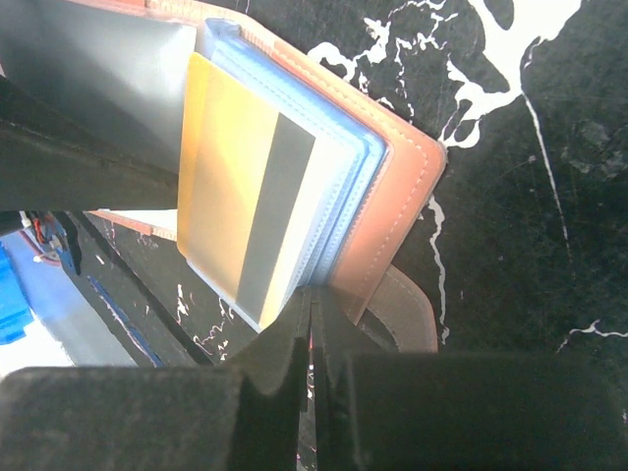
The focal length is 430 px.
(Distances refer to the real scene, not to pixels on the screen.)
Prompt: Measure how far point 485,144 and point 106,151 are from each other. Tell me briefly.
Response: My estimate is 11.5 centimeters.

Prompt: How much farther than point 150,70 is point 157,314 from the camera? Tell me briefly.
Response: Point 157,314 is farther by 18.0 centimeters.

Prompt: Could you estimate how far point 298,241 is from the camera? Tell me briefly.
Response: Looks like 13.2 centimeters.

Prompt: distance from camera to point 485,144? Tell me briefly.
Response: About 9.3 centimeters.

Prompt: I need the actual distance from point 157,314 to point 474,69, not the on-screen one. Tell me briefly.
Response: Around 29.1 centimeters, point to point.

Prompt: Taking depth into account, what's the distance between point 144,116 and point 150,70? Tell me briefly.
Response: About 1.7 centimeters.

